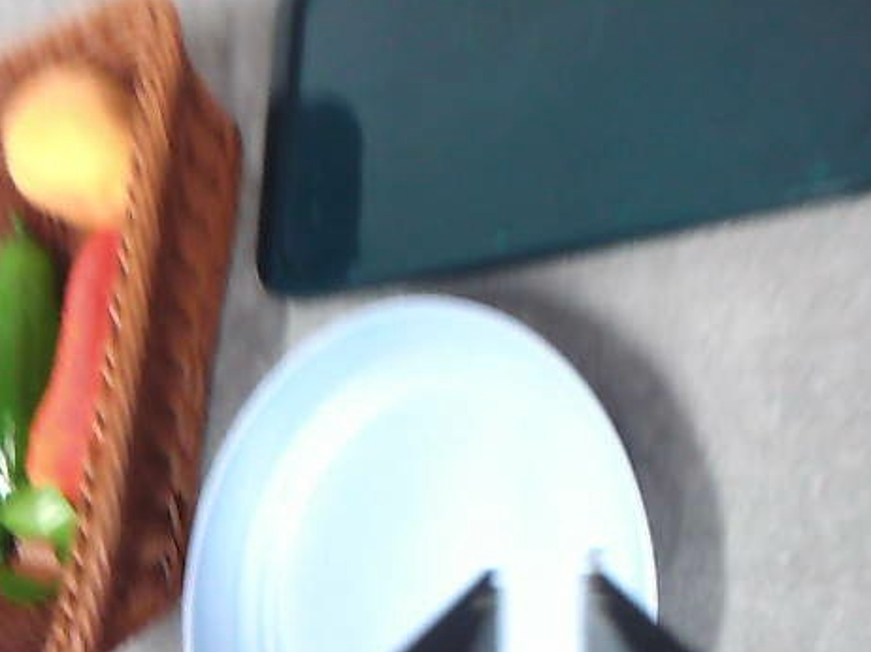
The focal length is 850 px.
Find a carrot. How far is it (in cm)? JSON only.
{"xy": [72, 357], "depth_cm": 35.9}
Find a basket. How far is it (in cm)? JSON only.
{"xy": [178, 336], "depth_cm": 33.6}
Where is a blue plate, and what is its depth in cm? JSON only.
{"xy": [413, 451], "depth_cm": 31.4}
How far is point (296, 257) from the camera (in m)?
0.368
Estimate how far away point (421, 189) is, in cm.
33.6
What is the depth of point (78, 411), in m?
0.352
